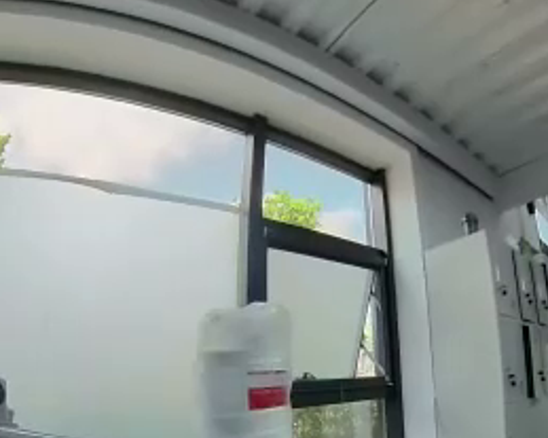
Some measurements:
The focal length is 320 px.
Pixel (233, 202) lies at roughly 175 cm from the camera.
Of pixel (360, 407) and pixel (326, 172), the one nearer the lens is pixel (360, 407).
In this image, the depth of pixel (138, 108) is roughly 174 cm.
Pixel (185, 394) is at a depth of 126 cm.
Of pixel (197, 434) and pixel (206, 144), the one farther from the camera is pixel (206, 144).
